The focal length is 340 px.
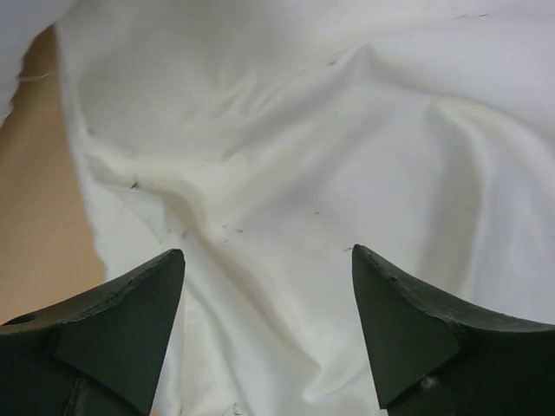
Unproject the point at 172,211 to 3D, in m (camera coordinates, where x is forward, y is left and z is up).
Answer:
(0.239, 0.075, 0.000)

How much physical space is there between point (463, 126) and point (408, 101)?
37mm

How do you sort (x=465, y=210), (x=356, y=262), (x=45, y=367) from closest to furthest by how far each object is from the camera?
(x=45, y=367) → (x=356, y=262) → (x=465, y=210)

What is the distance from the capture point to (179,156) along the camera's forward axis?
224 mm

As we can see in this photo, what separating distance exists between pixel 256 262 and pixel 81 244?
13.2 cm

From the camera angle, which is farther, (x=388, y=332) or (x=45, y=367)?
(x=388, y=332)

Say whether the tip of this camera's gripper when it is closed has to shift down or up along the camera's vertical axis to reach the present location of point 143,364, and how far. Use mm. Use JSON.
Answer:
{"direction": "down", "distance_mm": 28}

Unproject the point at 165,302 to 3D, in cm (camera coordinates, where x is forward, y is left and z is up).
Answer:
(12.4, 4.1, -3.3)

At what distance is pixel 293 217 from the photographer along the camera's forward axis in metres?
0.234

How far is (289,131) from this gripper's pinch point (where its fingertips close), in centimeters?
9.4

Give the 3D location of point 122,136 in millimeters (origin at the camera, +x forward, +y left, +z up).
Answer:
(222, 102, 48)

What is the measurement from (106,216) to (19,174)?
66 millimetres

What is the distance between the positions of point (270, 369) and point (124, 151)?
0.676 ft

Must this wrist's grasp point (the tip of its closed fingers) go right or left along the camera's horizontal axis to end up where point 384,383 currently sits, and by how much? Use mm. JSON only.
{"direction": "right", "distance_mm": 38}

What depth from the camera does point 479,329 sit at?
0.197 feet

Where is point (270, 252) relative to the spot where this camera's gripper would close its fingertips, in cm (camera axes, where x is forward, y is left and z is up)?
(9.6, 0.1, -1.1)

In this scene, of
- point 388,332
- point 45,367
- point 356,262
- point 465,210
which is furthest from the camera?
point 465,210

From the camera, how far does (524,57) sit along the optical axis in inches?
7.35

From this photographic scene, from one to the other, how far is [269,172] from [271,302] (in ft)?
0.333

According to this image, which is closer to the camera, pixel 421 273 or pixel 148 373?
pixel 148 373

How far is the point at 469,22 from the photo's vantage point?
182 mm

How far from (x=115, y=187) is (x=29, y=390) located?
0.638 ft

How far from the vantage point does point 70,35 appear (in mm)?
205

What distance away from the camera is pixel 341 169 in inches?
8.63

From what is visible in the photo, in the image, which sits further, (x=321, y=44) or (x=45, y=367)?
(x=321, y=44)

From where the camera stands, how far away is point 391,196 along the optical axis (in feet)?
0.731

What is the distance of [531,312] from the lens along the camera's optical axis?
0.781ft
